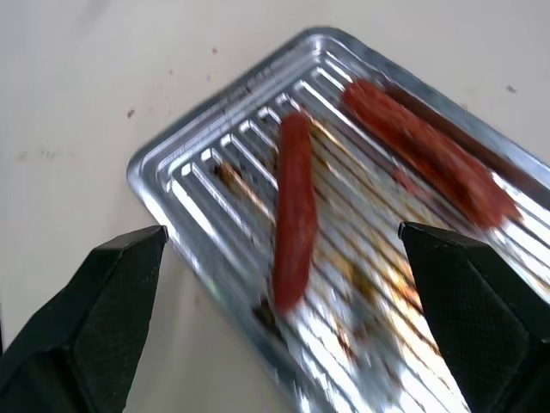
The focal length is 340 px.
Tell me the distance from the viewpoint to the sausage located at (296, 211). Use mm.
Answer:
It's about 141mm away.
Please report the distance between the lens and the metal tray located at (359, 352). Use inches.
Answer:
5in from the camera.
